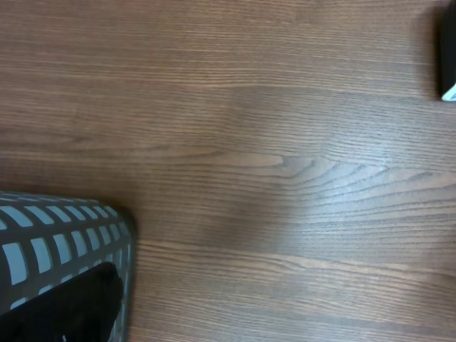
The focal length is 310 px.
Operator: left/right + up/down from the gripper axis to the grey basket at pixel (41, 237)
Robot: left by 0.155m and down by 0.058m
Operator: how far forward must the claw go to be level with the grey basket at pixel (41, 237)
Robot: about 0.095m
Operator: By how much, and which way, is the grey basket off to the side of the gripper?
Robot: left by 0.155m
